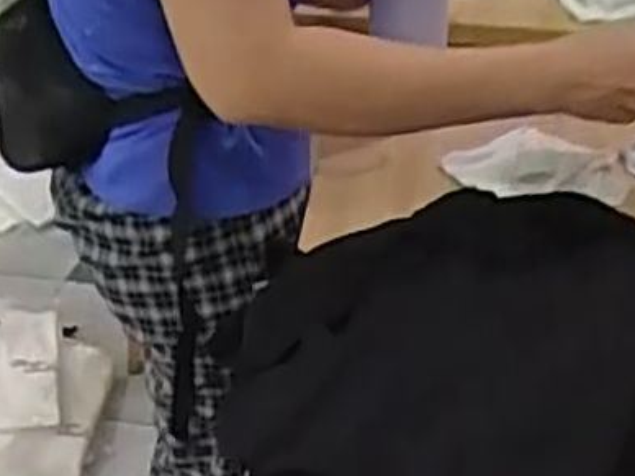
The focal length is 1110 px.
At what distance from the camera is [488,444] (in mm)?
650

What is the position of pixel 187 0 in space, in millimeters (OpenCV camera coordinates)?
(-101, -184, 876)

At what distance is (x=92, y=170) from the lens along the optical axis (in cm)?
94.6

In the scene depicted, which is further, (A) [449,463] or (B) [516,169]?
(B) [516,169]

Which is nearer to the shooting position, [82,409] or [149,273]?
[149,273]

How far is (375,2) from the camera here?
1202mm

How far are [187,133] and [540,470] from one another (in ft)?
1.37

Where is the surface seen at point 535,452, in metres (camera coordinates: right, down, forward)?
(0.126, 0.124, 0.635)

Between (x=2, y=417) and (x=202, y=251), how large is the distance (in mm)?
908

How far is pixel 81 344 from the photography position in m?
1.96

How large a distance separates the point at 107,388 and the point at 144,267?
3.284 feet

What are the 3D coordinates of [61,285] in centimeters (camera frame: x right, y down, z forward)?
(-48.6, 9.0, 211.8)

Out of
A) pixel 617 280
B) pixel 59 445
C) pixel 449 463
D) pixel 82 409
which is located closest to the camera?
pixel 449 463

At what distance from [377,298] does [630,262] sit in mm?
178

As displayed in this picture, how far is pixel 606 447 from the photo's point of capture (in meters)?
0.63

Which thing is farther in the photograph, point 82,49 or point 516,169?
point 516,169

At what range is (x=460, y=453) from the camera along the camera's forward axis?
65.0 cm

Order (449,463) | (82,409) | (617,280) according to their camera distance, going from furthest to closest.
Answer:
(82,409)
(617,280)
(449,463)

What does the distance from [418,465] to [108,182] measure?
1.386ft

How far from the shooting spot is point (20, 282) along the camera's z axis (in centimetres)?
216.7

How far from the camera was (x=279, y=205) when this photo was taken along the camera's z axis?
95.4 centimetres

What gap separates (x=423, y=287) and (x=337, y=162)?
32.3 cm

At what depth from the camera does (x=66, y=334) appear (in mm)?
2015
